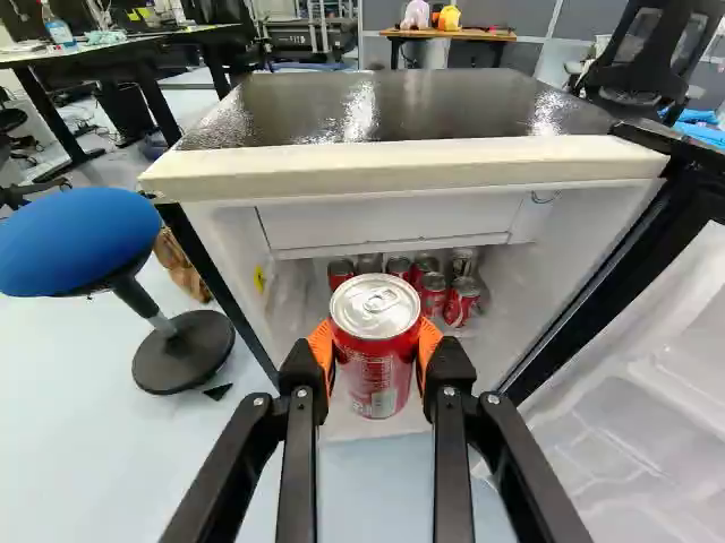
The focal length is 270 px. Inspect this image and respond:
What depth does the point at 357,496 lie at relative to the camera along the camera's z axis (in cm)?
70.3

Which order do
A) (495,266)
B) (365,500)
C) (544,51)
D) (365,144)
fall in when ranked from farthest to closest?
1. (544,51)
2. (365,500)
3. (495,266)
4. (365,144)

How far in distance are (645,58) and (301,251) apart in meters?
1.838

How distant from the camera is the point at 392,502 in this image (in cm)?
69.0

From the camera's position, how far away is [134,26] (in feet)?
4.990

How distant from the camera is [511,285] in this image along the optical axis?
475 millimetres

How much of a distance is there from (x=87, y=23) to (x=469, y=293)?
2278mm

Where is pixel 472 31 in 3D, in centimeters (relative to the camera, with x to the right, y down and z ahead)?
(81.8, -206.6, 218.3)

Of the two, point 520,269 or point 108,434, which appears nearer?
point 520,269

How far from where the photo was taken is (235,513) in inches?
3.73

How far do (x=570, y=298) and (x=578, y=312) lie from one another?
0.023m

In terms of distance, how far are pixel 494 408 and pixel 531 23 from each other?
339.2 centimetres

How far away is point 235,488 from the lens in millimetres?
94

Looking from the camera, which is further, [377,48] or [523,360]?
[377,48]

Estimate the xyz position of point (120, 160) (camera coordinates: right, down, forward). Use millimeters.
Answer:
(-2113, -1027, 2221)

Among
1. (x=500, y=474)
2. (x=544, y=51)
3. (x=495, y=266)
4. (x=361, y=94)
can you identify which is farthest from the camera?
(x=544, y=51)

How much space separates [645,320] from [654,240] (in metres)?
0.080

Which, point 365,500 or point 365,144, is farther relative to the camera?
point 365,500

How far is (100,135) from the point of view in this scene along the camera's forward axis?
8.766 ft

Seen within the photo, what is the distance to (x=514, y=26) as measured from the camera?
2301mm

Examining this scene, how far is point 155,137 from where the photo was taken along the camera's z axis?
8.420 ft

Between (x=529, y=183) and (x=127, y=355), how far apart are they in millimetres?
1328

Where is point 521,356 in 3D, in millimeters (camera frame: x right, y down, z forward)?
(262, 132, 478)
